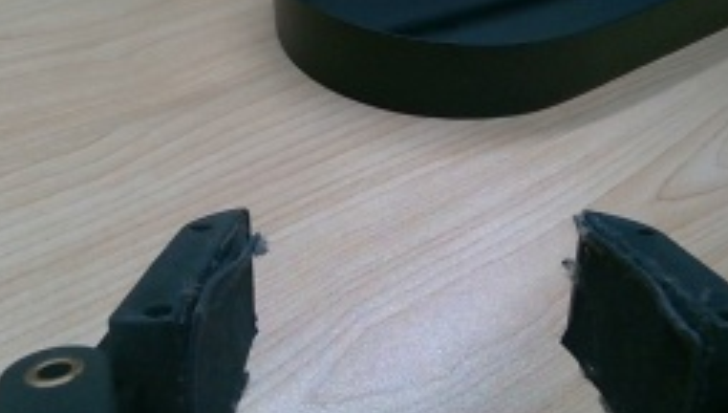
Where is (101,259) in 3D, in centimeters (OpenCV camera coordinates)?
(-7.6, 1.5, 18.0)

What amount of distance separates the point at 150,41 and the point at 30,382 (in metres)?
0.23

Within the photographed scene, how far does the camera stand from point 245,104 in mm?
234

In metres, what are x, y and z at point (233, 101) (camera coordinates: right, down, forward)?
(-0.049, -0.039, 0.235)

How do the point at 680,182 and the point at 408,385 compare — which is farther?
the point at 680,182

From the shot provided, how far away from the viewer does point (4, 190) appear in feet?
0.66

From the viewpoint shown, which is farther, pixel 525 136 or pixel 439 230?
pixel 525 136

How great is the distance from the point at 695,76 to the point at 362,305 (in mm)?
174

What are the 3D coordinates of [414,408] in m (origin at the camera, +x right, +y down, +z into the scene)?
(0.012, 0.049, 0.149)

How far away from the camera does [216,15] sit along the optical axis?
11.09 inches

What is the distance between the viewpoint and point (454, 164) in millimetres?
210

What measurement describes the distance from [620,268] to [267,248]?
117 mm

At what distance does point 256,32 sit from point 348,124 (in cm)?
7.6

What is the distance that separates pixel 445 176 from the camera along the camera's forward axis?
0.678 feet

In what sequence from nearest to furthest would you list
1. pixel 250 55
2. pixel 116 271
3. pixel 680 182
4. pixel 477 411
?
pixel 477 411 → pixel 116 271 → pixel 680 182 → pixel 250 55

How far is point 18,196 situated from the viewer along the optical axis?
19.7 centimetres

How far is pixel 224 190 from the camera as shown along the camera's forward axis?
20.1 centimetres

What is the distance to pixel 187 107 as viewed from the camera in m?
0.23

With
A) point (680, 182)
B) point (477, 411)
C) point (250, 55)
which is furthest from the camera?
point (250, 55)

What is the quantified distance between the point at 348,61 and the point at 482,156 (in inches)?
2.33

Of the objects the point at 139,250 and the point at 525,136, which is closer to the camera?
the point at 139,250

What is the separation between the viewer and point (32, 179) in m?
0.20
